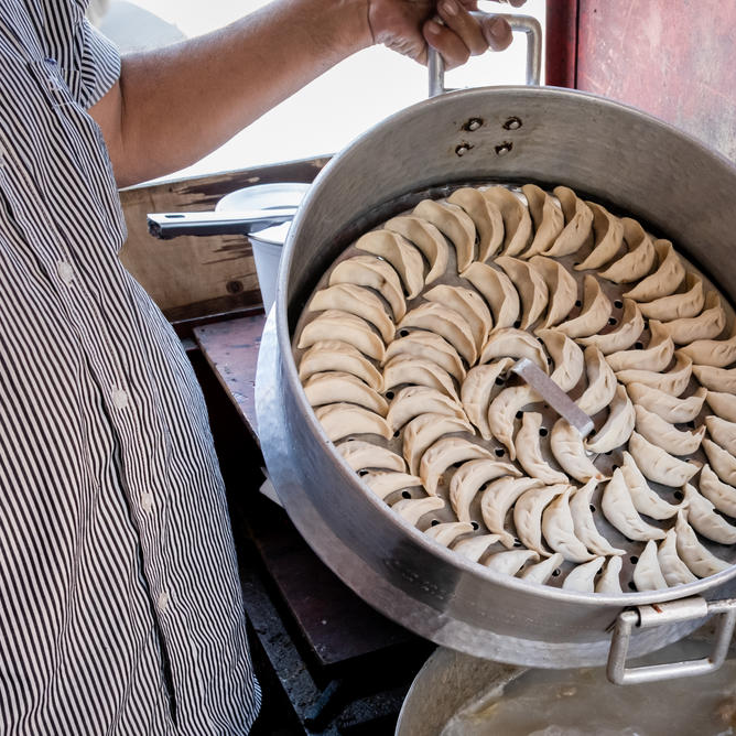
Query: Out of the dumpling located at (x=343, y=333) and the metal handle bracket located at (x=664, y=618), which one is the farther away? Tell me briefly.
Result: The dumpling is deeper.
Query: How far away does the spiral arrangement of dumplings located at (x=500, y=435) sit from the point where this was shot? I need it in centimetres. No need to be exact. Tell me briefly.
Result: I'd say 99 cm.
Query: depth of the spot at pixel (x=108, y=280)
I need it in centimetres. No need to be exact. Tell me briefly.
Result: Roughly 88 cm.
Query: quick q: the spot at pixel (x=411, y=499) farther from cam than the spot at pixel (x=582, y=268)?
Result: No
Query: What is the distance between the spot at pixel (x=411, y=499) and the metal handle bracket located at (x=664, y=618), measured point to point? I need it in centimetres. No need to be exact. Tell me briefly.
Result: It's about 23 cm.
Query: Find the distance between the spot at pixel (x=409, y=223) and the camera. I need it in centimetres. No need to be exact. Tell me briefly.
Result: The spot at pixel (x=409, y=223) sits about 107 cm away.
